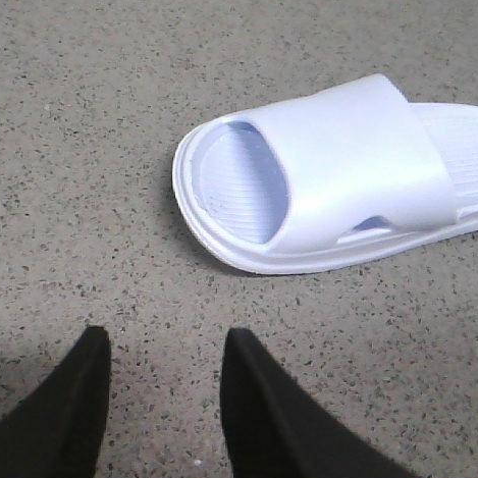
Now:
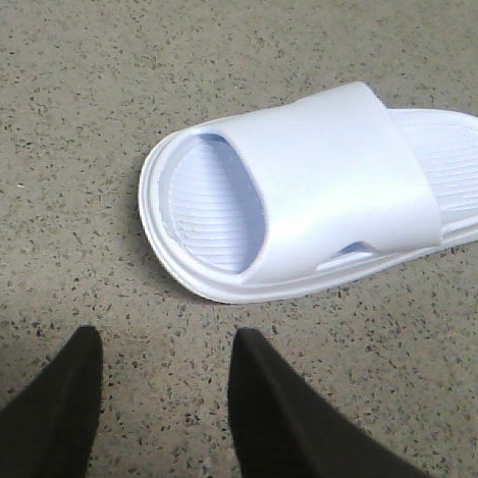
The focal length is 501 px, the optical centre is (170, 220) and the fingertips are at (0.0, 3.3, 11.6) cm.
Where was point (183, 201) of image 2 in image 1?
[213, 180]
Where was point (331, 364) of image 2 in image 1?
[352, 334]
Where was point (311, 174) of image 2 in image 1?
[332, 155]
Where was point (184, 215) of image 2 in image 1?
[214, 192]
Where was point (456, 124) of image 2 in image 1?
[476, 118]
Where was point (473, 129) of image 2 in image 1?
out of view
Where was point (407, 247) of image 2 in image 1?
[423, 224]
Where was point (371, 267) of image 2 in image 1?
[391, 246]
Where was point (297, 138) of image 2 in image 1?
[319, 122]
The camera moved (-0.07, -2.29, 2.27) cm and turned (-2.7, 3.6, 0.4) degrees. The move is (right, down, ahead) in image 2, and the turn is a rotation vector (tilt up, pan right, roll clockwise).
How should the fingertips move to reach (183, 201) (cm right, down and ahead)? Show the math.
Match in image 1: (213, 180)
Lens distortion: small
Corrected for the turn = (213, 180) rotated by (2.7, -3.6, -0.4) degrees = (181, 156)
Shift in y = 156 - 201 = -45 px
Pixels from centre = 156 - 220 = -64 px
Depth = (focal length × move down - pixels from centre × move ahead) / shift = (501 × (-2.29) - (-64) × 2.27) / (-45) = (-1147.29 - (-145.28)) / (-45) = -1002.01 / (-45) = 22.3 cm
Right of the camera = (x - centre x) × depth / focal length = (183 - 170) × 22.3 / 501 = 0.6 cm
Down from the camera = (y - centre y) × depth / focal length = (201 - 220) × 22.3 / 501 = -0.8 cm
From the fingertips = (right, down, depth) - fingertips = (0.6, -0.8, 22.3) - (0.0, 3.3, 11.6) = (0.6, -4.1, 10.7) cm
Between the fingers? no
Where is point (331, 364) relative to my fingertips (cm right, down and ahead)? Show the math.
Match in image 1: (352, 334)
Lens distortion: small
Corrected for the turn = (352, 334) rotated by (2.7, -3.6, -0.4) degrees = (316, 306)
Shift in y = 306 - 364 = -58 px
Pixels from centre = 306 - 220 = 86 px
Depth = (focal length × move down - pixels from centre × move ahead) / shift = (501 × (-2.29) - 86 × 2.27) / (-58) = (-1147.29 - 195.22) / (-58) = -1342.51 / (-58) = 23.1 cm
Right of the camera = (x - centre x) × depth / focal length = (331 - 170) × 23.1 / 501 = 7.4 cm
Down from the camera = (y - centre y) × depth / focal length = (364 - 220) × 23.1 / 501 = 6.6 cm
From the fingertips = (right, down, depth) - fingertips = (7.4, 6.6, 23.1) - (0.0, 3.3, 11.6) = (7.4, 3.3, 11.5) cm
Between the fingers? no
